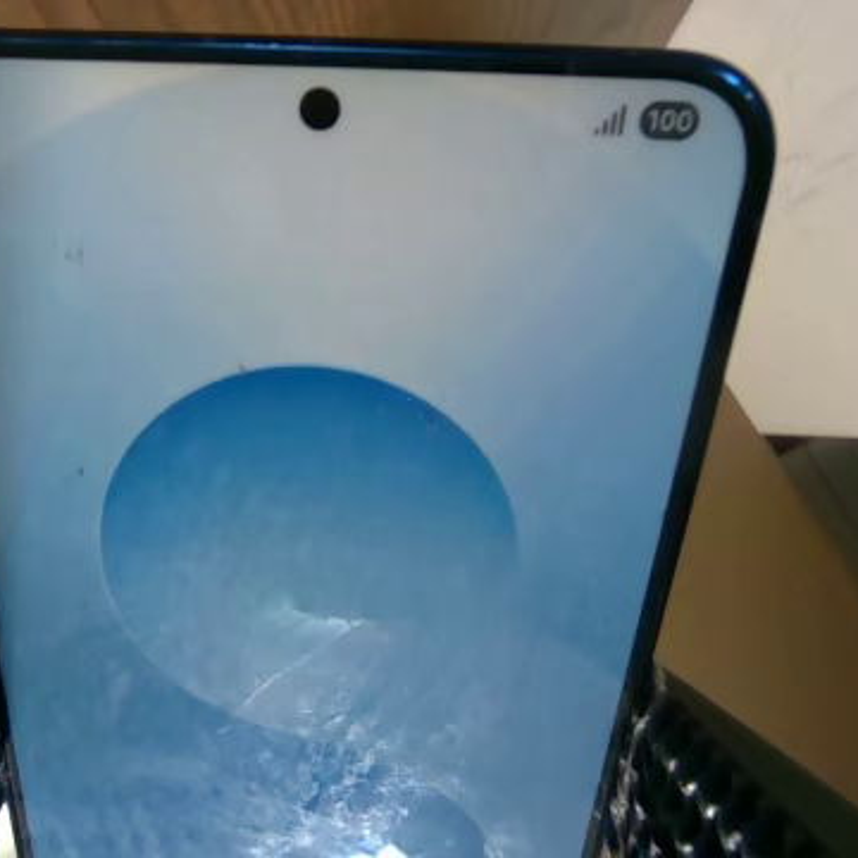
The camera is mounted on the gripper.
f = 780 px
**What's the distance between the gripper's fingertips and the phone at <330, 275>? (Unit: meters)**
I estimate 0.054 meters.

